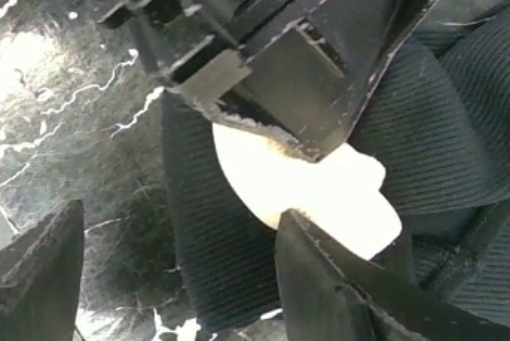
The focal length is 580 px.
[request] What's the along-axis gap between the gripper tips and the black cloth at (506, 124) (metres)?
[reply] Approx. 0.024 metres.
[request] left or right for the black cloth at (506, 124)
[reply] It's right for the black cloth at (506, 124).
